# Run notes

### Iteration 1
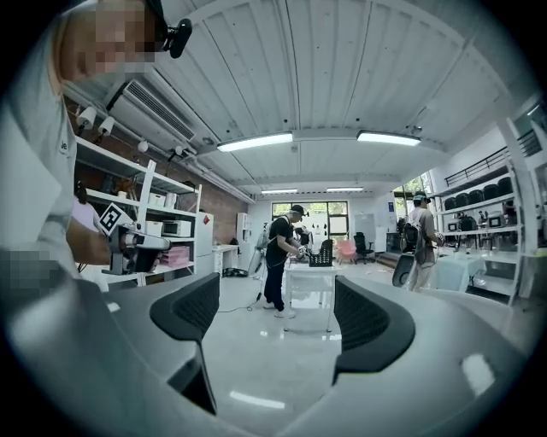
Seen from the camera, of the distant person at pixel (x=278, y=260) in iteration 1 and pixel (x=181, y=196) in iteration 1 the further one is pixel (x=181, y=196) in iteration 1.
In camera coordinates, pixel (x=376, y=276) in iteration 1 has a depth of 2.56 m.

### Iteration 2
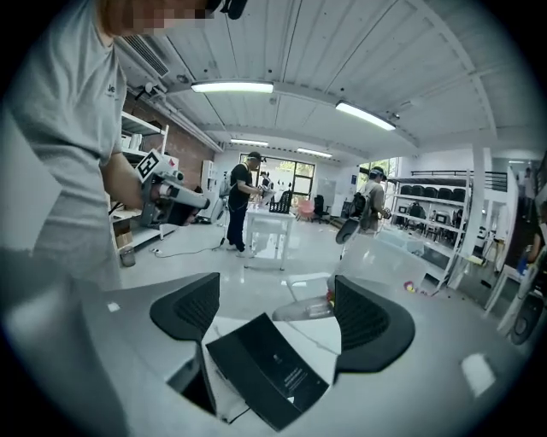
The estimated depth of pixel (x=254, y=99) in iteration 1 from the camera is 1.40 m.
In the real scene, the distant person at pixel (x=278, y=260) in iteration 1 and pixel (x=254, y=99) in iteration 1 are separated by 2.18 m, point to point.
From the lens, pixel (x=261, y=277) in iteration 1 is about 2.96 m away.
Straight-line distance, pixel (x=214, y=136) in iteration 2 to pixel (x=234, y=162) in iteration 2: 1.20 m.
